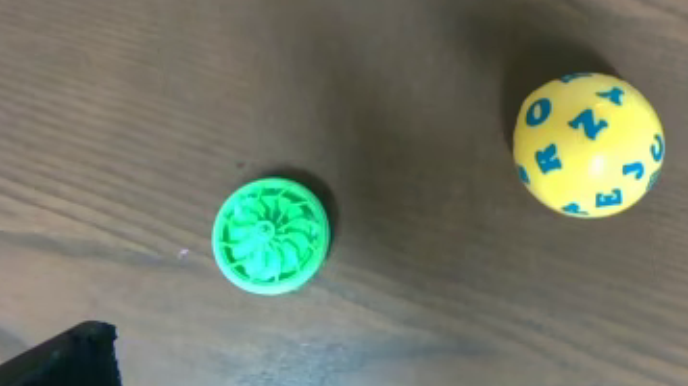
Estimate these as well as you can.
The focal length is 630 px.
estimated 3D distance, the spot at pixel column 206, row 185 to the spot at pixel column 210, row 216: 15 mm
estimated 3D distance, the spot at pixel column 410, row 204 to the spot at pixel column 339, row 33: 98 mm
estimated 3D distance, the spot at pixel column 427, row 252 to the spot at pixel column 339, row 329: 55 mm
